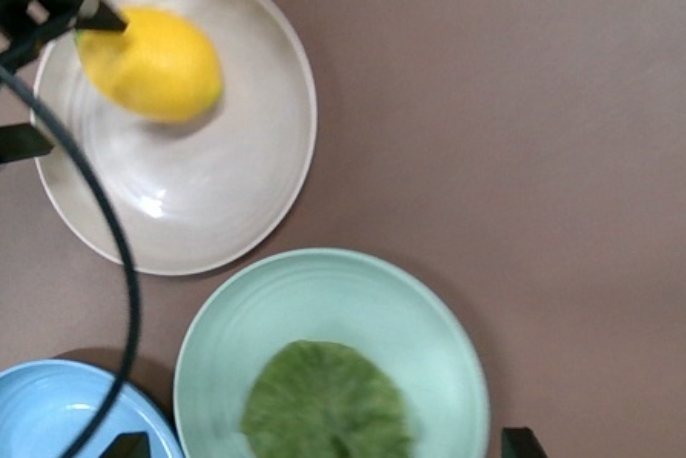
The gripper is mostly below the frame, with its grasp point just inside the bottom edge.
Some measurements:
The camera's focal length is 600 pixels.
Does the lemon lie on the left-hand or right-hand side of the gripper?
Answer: left
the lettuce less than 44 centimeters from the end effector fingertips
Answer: yes
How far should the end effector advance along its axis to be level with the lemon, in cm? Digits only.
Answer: 18.7
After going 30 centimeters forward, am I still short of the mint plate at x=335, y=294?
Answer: no
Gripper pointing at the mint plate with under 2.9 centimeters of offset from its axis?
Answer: yes
